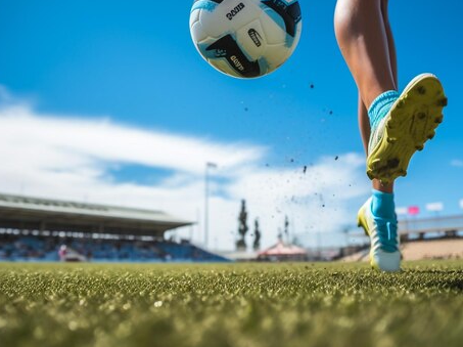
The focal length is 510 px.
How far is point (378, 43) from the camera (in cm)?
91.4
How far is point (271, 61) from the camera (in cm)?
104.1
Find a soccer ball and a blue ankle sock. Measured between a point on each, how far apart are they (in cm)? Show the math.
Soccer ball: pixel (245, 22), depth ≈ 102.2 cm
Blue ankle sock: pixel (381, 106), depth ≈ 89.3 cm
Gap in the image plane ≈ 29.9 cm
Depth gap = 102.2 - 89.3 = 12.9 cm
Total distance = √(gap in the image plane² + depth gap²) = √(29.9² + 12.9²) = 32.6 cm
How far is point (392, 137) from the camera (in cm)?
87.8
